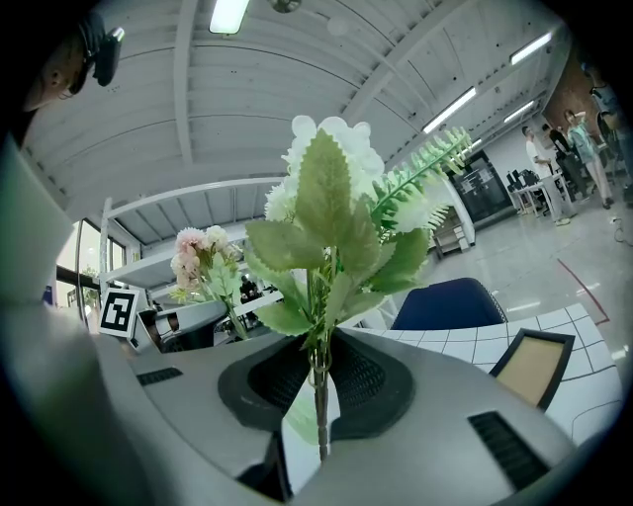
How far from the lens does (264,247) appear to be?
0.07 m

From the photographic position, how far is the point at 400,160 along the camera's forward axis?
118.58 inches

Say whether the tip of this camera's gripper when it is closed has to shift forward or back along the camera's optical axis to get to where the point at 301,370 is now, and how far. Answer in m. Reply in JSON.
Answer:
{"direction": "back", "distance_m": 0.023}

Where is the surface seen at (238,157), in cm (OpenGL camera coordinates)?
(-106.5, 127.5, -164.7)

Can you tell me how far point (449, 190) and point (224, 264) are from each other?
14.619 ft

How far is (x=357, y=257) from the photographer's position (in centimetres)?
8.0

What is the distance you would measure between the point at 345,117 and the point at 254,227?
2.47 meters

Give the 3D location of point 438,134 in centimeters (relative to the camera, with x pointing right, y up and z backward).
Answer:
(232.6, 230.9, -196.7)

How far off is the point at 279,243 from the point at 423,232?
0.297 ft

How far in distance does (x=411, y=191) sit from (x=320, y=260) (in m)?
0.07

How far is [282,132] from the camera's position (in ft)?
5.55

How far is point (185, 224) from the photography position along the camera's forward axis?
1.09m

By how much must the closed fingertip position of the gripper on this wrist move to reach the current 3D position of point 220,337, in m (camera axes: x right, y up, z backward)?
(-0.764, -0.604, -0.843)

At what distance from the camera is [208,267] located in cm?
24.2

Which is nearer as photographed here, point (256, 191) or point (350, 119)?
point (256, 191)

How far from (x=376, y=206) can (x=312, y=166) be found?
0.05 meters

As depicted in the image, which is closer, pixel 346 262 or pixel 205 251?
pixel 346 262

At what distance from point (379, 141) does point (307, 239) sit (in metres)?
3.45

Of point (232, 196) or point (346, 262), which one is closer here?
point (346, 262)

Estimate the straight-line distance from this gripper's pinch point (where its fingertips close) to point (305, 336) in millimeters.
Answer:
21

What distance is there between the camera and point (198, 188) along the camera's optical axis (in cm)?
80.9

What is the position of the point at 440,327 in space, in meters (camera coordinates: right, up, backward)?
(0.374, -0.229, -0.356)

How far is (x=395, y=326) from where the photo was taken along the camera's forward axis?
0.51m

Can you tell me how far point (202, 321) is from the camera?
155mm

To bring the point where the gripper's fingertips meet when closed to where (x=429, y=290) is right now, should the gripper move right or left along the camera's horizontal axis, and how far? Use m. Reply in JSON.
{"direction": "right", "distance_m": 0.448}

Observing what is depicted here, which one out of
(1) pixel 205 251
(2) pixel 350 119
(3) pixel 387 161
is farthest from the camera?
(3) pixel 387 161

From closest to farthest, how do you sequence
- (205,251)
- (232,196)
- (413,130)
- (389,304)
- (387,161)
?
(205,251) → (232,196) → (389,304) → (413,130) → (387,161)
